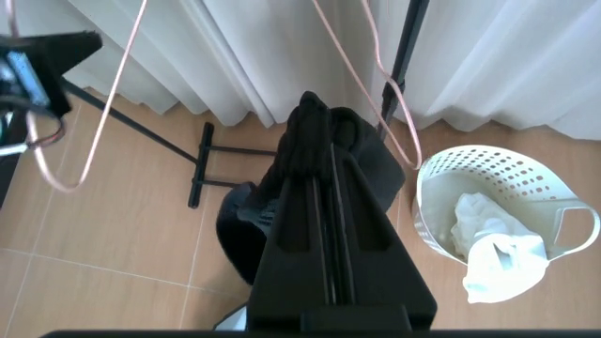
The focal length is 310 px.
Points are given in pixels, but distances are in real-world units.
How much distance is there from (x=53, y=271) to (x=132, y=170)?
58.9cm

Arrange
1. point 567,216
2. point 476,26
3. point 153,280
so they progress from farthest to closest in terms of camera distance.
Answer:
point 153,280 → point 567,216 → point 476,26

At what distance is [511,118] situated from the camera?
3.788ft

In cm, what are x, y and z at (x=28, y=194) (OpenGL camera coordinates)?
(-138.3, -14.4, -157.2)

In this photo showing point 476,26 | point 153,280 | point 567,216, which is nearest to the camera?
point 476,26

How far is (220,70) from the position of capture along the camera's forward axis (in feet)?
3.635

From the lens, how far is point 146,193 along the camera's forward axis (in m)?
1.467

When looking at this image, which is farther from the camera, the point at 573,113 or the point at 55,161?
the point at 55,161

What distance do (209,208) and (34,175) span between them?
3.316ft

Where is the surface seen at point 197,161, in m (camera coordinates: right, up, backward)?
(-0.456, 0.023, -1.413)

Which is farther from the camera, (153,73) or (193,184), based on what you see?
(193,184)

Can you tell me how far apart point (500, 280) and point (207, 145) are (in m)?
1.247

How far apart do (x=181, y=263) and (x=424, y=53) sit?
124.5 cm

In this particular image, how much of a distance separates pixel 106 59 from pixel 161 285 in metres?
0.948

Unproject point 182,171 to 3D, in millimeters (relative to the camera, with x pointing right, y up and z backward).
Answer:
(-548, -21, -1472)

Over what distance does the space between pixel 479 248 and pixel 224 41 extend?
0.932 metres

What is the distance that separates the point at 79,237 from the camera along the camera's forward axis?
1463mm

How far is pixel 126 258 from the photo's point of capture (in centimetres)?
139.6

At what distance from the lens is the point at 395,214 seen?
4.160 ft

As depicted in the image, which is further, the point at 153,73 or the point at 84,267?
the point at 84,267

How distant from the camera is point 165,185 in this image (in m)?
1.464

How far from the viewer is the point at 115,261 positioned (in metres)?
1.401

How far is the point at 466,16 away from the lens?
0.665m
